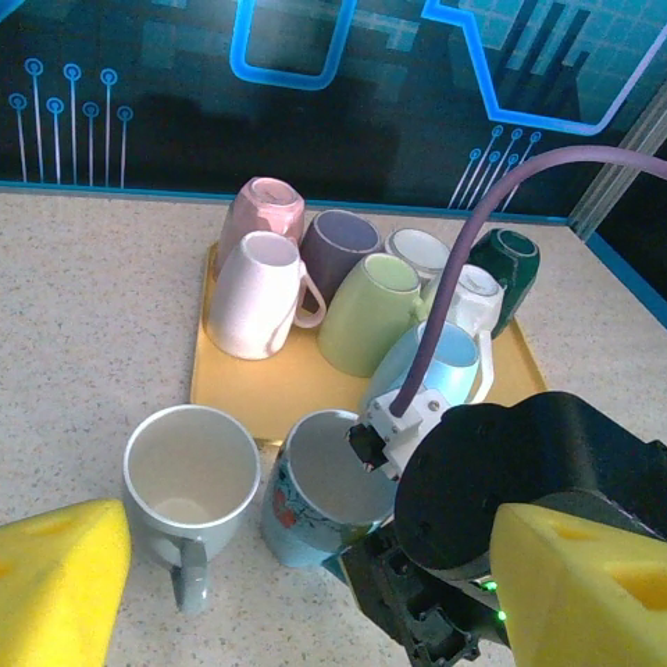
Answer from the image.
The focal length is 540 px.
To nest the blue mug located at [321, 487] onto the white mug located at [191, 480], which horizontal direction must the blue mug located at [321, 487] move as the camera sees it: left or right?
left
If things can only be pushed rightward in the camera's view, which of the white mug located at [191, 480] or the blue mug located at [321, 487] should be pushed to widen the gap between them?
the blue mug
